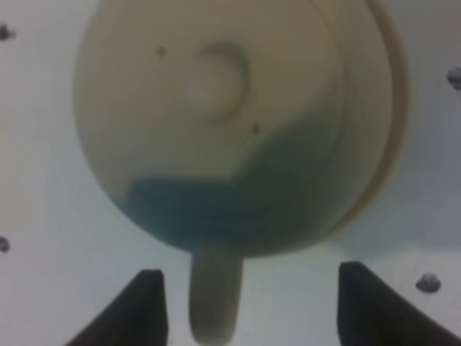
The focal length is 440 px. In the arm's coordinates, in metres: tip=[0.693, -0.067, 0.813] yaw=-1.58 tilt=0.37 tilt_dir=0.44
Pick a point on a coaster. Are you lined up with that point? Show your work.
Coaster: pixel (395, 108)
Spot straight below the gripper: (255, 243)
Offset right in the picture ≈ 0.049 m
Offset up in the picture ≈ 0.050 m
Picture right, in the arm's axes = (cos(yaw), sin(yaw)) = (cos(-1.58), sin(-1.58)) = (-0.009, -1.000)
Picture up, in the arm's axes = (-sin(yaw), cos(yaw)) = (1.000, -0.009)
Move = offset right · picture right + offset up · picture up = 0.049 · (-0.009, -1.000) + 0.050 · (1.000, -0.009) = (0.050, -0.049) m
New position = tip + move = (0.693, -0.067) + (0.050, -0.049) = (0.743, -0.116) m
Length of the move = √(0.050² + (-0.049)²) = 0.070 m
Lined up (within 0.02 m)? 0.070 ≥ 0.02, so no
